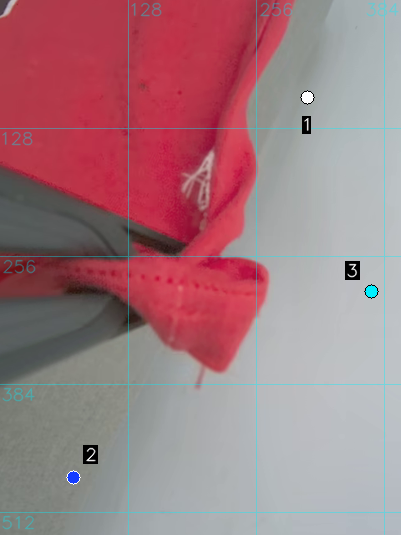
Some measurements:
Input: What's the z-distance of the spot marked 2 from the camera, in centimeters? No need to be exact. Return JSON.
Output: {"value_cm": 37}
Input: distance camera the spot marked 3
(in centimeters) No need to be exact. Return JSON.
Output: {"value_cm": 51}
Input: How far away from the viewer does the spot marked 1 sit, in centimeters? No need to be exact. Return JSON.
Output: {"value_cm": 77}
